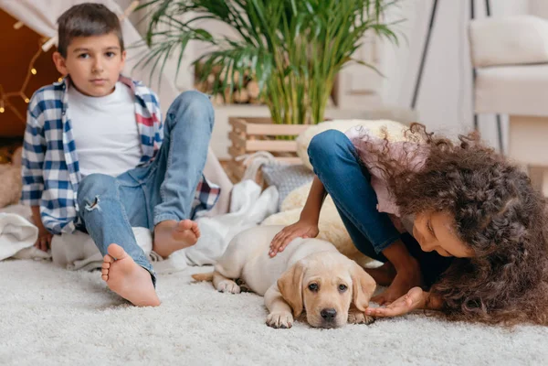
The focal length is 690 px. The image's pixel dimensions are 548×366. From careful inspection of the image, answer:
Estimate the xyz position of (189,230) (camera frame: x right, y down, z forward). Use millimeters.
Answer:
(-172, 96, 1397)

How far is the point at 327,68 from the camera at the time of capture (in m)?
2.49

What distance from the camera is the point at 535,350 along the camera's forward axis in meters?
1.06

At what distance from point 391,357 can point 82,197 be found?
78cm

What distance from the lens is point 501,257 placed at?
3.92 ft

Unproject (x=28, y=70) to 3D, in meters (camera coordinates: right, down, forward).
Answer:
(-0.93, -0.42, 2.61)

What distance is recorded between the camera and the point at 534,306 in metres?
1.20

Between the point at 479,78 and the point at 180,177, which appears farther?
the point at 479,78

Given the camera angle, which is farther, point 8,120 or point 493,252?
point 8,120

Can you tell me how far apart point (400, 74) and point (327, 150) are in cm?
222

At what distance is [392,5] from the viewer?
3.32m

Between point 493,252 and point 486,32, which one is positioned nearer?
point 493,252

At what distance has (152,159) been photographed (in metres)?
1.78

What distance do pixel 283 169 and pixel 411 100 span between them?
59.4 inches

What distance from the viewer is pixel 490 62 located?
7.38 feet

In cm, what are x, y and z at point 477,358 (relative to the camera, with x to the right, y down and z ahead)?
(30, 26, 103)

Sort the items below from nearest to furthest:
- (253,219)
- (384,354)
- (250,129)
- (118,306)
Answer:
1. (384,354)
2. (118,306)
3. (253,219)
4. (250,129)

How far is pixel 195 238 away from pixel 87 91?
22.4 inches

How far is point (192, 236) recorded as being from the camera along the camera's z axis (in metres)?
1.42

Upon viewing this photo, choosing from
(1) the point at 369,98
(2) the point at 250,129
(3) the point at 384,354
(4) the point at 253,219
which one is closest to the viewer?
(3) the point at 384,354

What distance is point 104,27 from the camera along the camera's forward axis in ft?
5.56

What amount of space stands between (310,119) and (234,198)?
2.24ft

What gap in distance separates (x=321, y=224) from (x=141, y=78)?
83 centimetres
